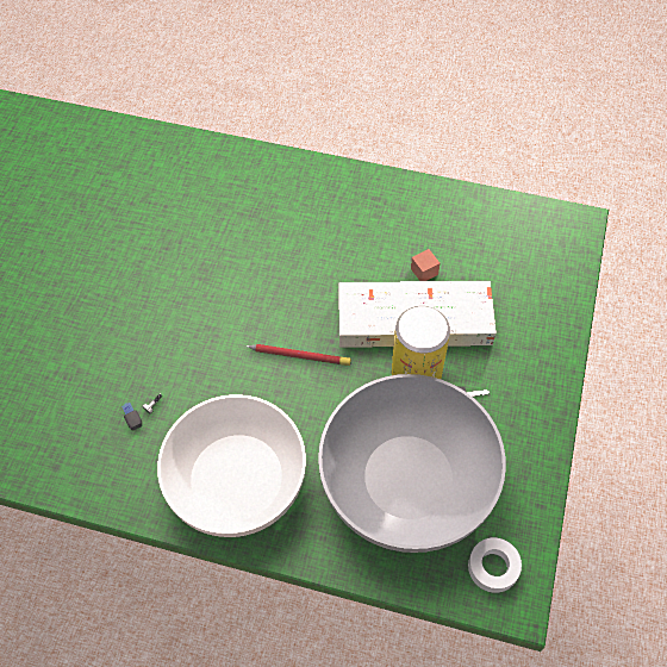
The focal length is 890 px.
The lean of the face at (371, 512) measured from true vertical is 62°.
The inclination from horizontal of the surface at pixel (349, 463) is 31°.
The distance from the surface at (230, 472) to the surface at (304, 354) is 0.187 metres.
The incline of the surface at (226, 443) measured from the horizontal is 1°.
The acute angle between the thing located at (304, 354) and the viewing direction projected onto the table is 78°.
